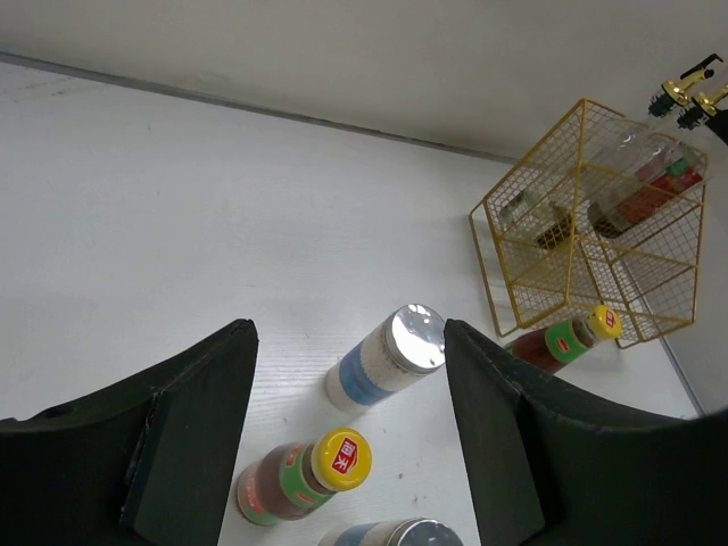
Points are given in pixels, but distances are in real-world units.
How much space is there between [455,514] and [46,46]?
0.69m

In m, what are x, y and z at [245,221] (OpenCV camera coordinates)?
(-0.142, -0.068, 0.517)

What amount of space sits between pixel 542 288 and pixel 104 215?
58.8cm

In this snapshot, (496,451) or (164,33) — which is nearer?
(496,451)

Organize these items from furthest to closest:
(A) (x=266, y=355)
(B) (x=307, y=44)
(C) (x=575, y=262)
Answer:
1. (C) (x=575, y=262)
2. (B) (x=307, y=44)
3. (A) (x=266, y=355)

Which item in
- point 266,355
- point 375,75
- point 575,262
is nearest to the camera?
point 266,355

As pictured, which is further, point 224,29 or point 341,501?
point 224,29

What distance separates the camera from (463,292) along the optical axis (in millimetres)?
612

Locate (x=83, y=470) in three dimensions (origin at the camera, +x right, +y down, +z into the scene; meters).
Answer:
(-0.038, 0.025, 0.059)

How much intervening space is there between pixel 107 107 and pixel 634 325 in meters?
0.79

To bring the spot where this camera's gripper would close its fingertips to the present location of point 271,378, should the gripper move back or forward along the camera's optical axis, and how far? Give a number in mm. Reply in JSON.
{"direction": "forward", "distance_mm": 290}

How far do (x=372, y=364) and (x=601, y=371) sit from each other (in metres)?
0.45

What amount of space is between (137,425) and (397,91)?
0.68m

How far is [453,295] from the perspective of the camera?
60.2cm

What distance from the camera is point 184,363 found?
0.10 metres

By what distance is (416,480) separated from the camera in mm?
450

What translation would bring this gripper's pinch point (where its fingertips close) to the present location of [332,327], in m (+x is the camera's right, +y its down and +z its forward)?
(-0.033, 0.037, 0.349)

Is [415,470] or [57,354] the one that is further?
[415,470]

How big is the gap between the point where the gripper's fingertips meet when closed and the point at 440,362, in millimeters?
220

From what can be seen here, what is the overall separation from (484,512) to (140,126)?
56.3cm

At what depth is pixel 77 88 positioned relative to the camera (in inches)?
20.04

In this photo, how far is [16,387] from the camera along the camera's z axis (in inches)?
13.71

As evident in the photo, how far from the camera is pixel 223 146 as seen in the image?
559mm

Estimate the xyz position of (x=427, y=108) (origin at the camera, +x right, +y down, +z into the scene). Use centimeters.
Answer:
(9.6, -27.4, 71.3)

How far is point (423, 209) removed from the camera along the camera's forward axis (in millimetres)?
664

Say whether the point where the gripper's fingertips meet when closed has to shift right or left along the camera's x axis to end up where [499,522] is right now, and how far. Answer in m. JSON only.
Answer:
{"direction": "right", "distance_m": 0.033}

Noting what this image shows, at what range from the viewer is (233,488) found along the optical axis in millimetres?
376
